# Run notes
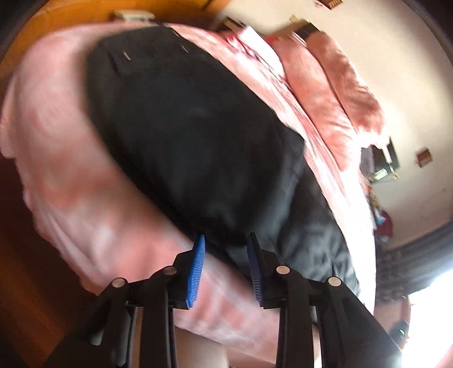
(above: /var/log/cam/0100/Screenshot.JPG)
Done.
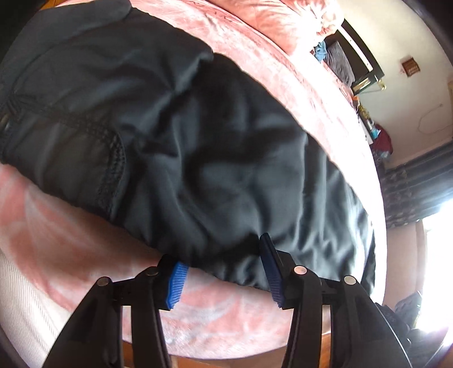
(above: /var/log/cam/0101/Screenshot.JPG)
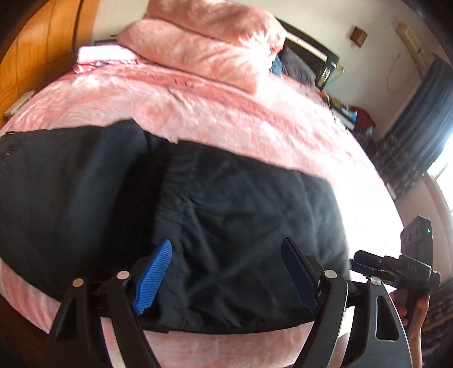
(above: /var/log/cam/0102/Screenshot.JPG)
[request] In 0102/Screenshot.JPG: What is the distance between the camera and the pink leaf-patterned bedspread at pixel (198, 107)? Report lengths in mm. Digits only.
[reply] 378
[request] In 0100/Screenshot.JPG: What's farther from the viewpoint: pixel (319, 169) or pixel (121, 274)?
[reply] pixel (319, 169)
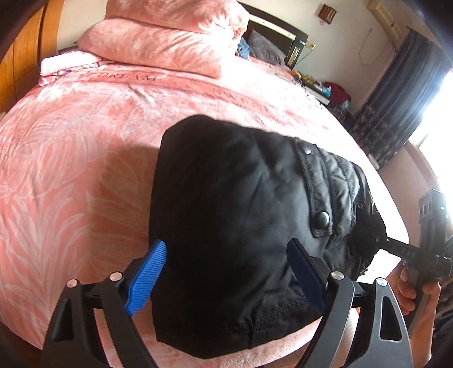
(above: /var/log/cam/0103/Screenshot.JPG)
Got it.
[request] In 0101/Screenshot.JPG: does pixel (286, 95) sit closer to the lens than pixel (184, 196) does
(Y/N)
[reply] N
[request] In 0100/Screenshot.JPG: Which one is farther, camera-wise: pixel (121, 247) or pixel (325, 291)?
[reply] pixel (121, 247)
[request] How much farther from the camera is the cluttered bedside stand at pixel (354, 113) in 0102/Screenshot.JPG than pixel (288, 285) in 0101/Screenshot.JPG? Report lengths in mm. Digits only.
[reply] 1442
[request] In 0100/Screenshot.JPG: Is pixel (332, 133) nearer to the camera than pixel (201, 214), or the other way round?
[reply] pixel (201, 214)
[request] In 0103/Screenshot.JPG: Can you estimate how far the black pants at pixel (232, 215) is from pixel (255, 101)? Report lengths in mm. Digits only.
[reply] 499
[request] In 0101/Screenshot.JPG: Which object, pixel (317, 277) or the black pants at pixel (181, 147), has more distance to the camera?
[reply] black pants at pixel (181, 147)
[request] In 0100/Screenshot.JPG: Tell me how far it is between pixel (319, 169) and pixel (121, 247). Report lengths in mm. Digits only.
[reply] 473
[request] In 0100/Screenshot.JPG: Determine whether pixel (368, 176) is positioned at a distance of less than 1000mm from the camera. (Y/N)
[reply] N
